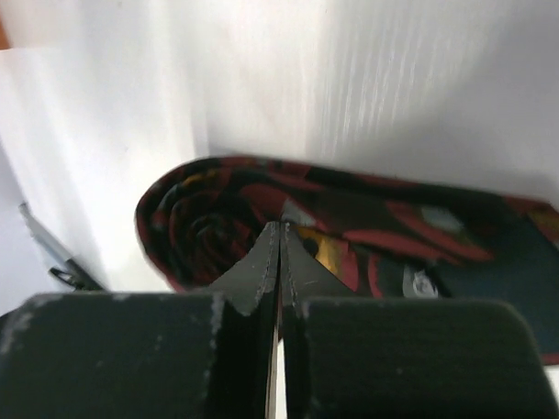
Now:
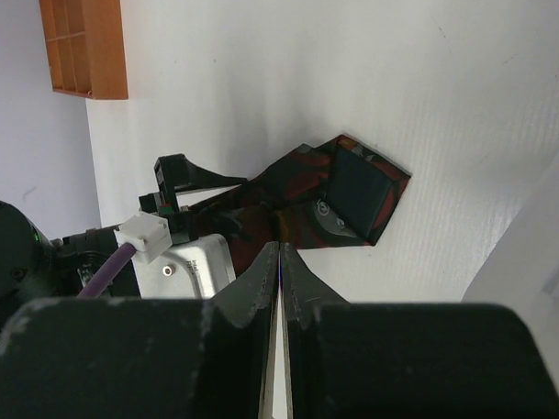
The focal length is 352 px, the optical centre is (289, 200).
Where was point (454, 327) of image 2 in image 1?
on the gripper
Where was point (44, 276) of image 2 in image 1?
moved
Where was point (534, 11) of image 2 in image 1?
out of view
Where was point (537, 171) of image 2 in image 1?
out of view
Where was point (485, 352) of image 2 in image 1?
on the gripper
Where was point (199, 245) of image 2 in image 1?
moved
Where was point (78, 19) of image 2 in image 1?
out of view
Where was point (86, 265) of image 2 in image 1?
moved
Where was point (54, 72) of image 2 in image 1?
out of view
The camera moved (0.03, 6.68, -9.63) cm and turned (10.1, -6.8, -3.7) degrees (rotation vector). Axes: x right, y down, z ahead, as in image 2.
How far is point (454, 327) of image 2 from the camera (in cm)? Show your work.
In image 1: it moves with the camera, so can't triangulate
Estimated depth ≈ 3.0 cm
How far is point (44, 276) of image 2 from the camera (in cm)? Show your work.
In image 1: it moved, so can't triangulate
Estimated depth ≈ 18.0 cm
